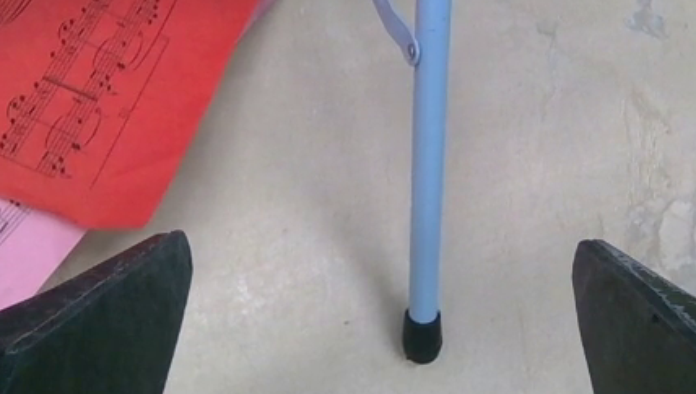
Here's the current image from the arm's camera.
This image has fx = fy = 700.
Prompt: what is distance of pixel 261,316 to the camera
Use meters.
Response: approximately 0.338 m

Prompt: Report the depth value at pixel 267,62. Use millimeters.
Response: approximately 363 mm

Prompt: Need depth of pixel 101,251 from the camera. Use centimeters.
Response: approximately 32.7 cm

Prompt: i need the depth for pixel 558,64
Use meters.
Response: approximately 0.408 m

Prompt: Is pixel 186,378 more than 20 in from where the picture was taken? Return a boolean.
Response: false

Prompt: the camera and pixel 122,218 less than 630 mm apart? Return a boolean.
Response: true

